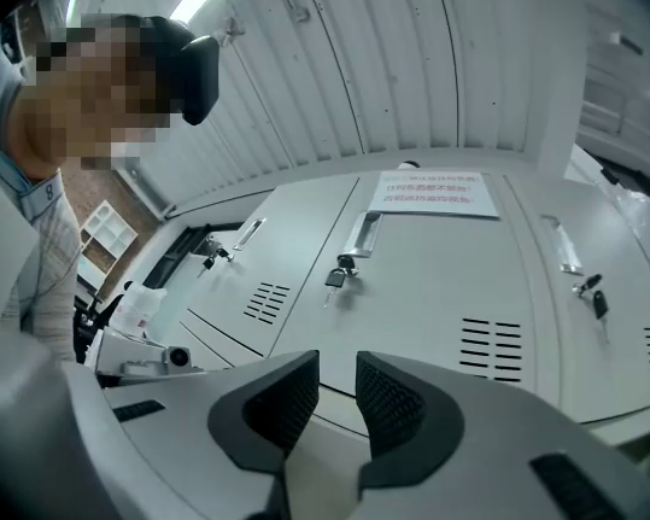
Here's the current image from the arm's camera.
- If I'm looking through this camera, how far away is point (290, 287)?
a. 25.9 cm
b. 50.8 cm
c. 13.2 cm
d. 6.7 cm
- a. 25.9 cm
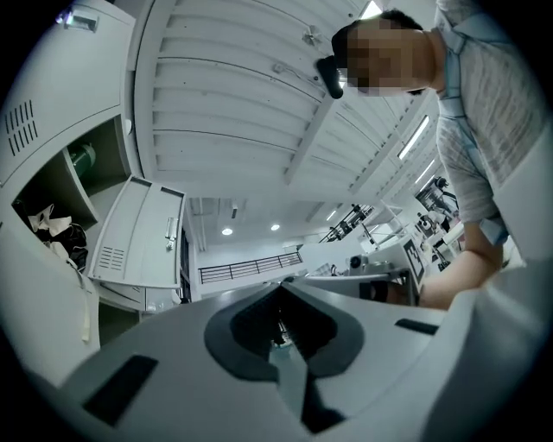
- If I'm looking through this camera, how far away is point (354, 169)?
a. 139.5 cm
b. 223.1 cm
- b. 223.1 cm
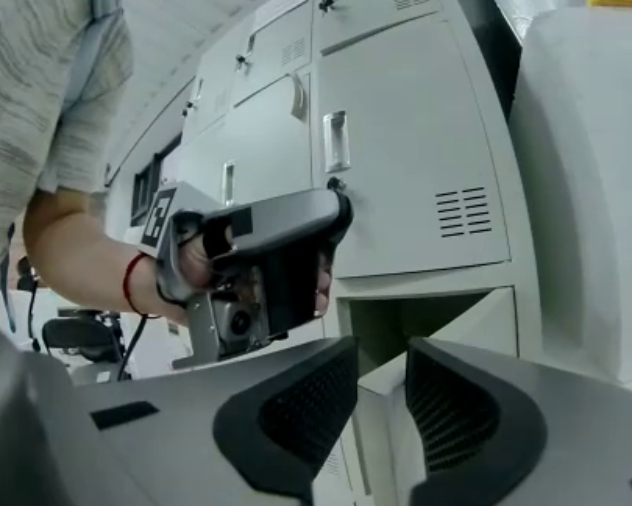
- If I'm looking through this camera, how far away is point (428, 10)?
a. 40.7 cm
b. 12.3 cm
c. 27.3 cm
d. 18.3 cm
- c. 27.3 cm
